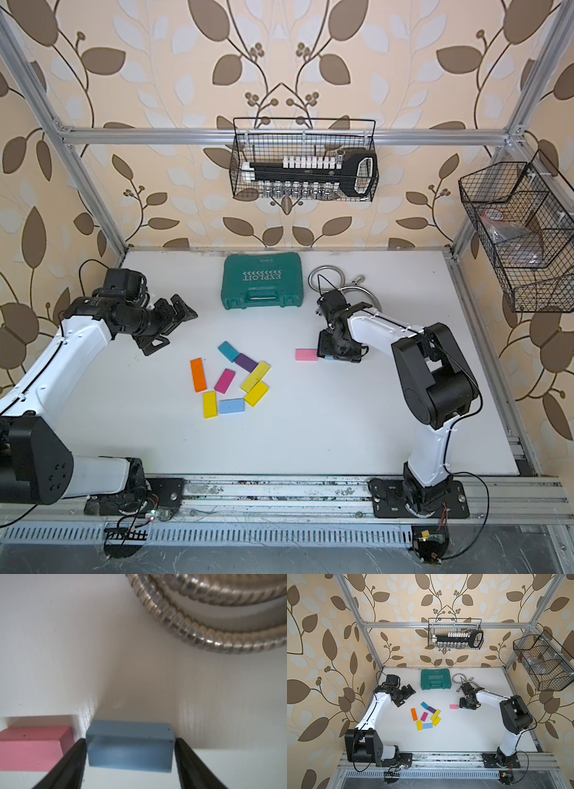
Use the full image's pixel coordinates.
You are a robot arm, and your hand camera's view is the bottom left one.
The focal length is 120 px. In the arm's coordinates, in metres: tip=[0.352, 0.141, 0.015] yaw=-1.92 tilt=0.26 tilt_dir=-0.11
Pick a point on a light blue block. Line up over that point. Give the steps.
Light blue block: pixel (130, 751)
Spot straight below the gripper: (128, 748)
Error right in the picture ≈ 0.001 m
Error up in the picture ≈ 0.005 m, ignoring height (the point only appears below the landing spot because of the viewpoint)
Picture right, in the arm's axes = (cos(yaw), sin(yaw)) = (cos(-1.92), sin(-1.92)) = (-0.342, -0.940)
Picture up, in the arm's axes = (-sin(yaw), cos(yaw)) = (0.940, -0.342)
Move = error right × picture right + error up × picture up = 0.001 × (-0.342, -0.940) + 0.005 × (0.940, -0.342) = (0.004, -0.003) m
Goal = tip + move = (0.352, 0.141) + (0.004, -0.003) = (0.356, 0.138) m
Distance to move = √(0.004² + (-0.003)²) = 0.005 m
Lined up already (within 0.02 m)? 0.005 < 0.02, so yes
